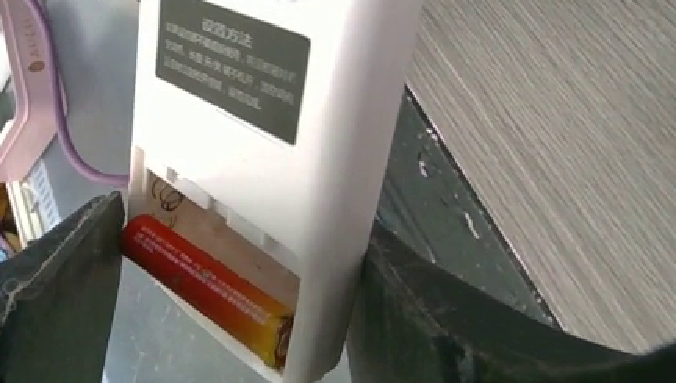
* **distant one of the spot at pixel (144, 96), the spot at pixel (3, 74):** the spot at pixel (3, 74)
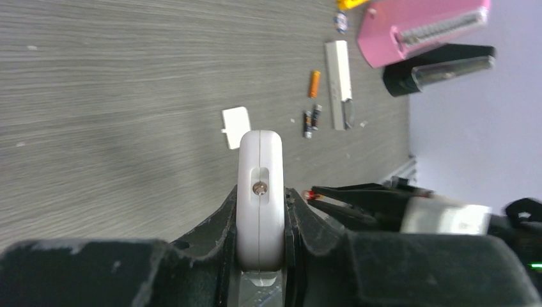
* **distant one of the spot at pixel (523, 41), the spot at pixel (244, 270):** the spot at pixel (523, 41)
